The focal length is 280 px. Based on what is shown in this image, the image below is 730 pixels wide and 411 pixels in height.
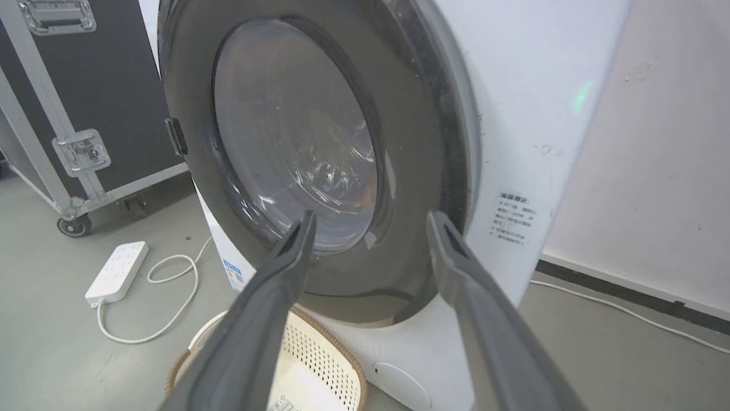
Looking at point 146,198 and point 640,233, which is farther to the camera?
point 146,198

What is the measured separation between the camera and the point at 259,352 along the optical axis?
6.6 centimetres

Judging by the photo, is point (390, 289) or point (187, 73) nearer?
point (390, 289)

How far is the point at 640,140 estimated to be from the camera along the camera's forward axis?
583 mm

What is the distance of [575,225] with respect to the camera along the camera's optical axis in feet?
2.404

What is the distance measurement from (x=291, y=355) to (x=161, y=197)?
1092 millimetres

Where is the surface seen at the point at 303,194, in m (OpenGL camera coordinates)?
(-0.098, 0.015, -0.456)

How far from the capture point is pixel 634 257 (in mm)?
684

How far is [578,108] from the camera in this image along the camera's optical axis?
0.186m

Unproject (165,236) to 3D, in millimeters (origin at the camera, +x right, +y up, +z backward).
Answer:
(-735, -119, -1025)

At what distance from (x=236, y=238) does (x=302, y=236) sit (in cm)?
45.7

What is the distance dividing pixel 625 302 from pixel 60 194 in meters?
1.675

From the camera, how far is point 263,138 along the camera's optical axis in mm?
441

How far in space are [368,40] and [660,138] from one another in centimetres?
71.5

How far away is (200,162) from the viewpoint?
0.472 meters

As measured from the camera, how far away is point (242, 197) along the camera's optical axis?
19.02 inches

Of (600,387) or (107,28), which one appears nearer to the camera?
(600,387)

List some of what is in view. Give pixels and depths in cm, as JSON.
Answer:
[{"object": "door", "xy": [410, 170], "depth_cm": 24.4}]
